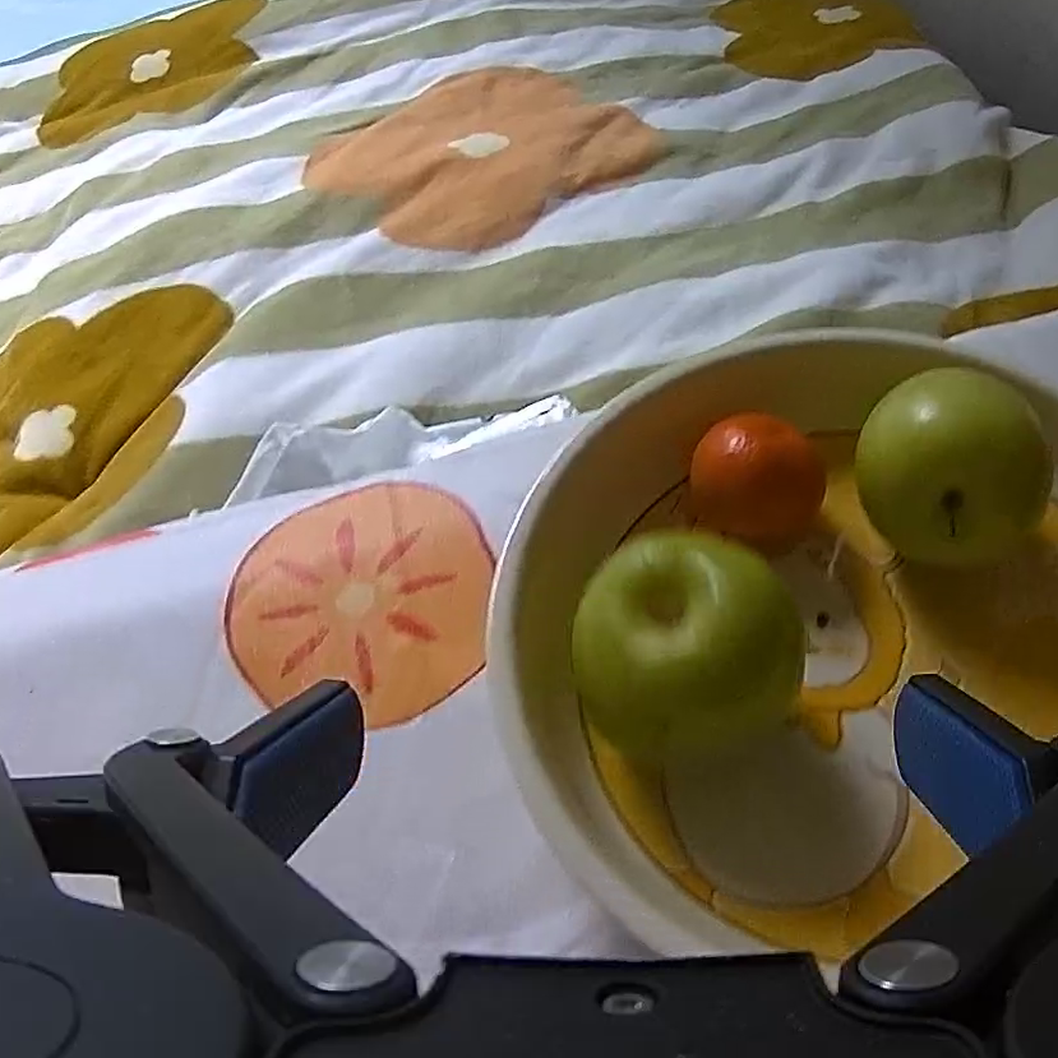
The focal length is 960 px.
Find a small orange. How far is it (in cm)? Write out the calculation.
Position in the image: (758, 476)
Opposite edges: (692, 454), (821, 503)
Span in the image = sqrt((821 - 692)^2 + (503 - 454)^2) = 138 px
True span: about 3.7 cm
Depth = focal length * true span / span in the image = 960 * 3.7 / 138 = 25.7 cm
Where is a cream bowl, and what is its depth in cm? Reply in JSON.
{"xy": [517, 613], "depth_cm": 21.8}
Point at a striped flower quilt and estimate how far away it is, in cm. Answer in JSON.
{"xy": [415, 152], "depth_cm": 74.2}
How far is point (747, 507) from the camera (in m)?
0.25
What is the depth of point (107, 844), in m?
0.09
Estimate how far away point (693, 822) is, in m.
0.21
